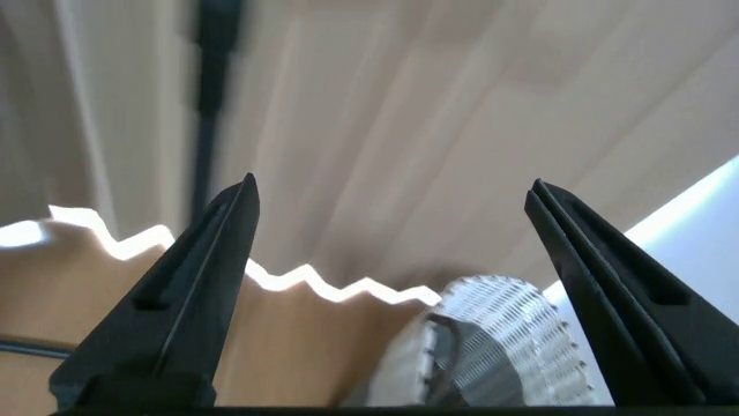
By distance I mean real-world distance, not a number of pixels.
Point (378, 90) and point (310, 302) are 51.1 centimetres apart.
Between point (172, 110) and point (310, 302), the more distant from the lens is point (310, 302).
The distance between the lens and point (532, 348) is 63.4 centimetres.
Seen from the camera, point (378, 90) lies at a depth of 59.9 centimetres.
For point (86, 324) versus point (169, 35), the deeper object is point (86, 324).
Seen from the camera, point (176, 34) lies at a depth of 51.0 centimetres.
